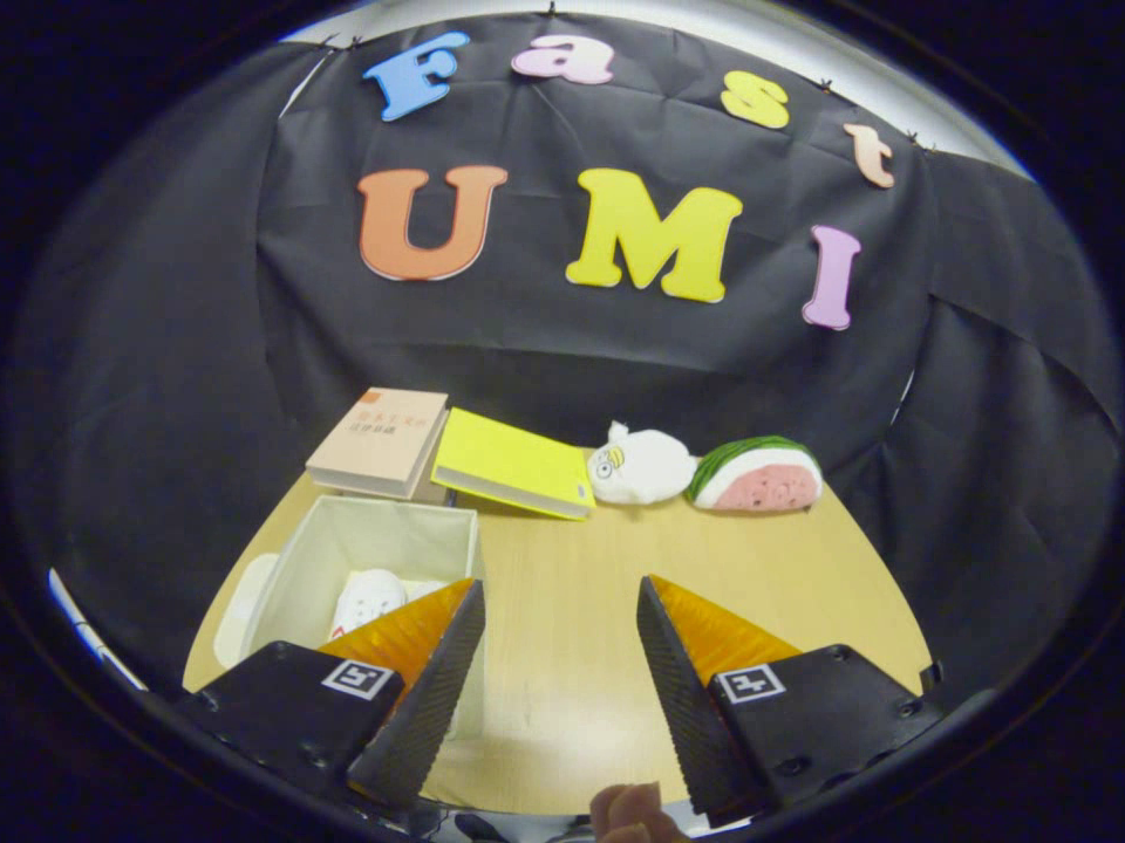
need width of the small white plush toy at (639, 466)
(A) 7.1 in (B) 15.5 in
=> A
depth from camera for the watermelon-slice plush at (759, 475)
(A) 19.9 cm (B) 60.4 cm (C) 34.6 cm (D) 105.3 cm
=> B
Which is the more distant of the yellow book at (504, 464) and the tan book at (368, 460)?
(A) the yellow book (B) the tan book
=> A
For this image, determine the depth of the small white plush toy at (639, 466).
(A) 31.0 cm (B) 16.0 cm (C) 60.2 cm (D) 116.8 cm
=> C
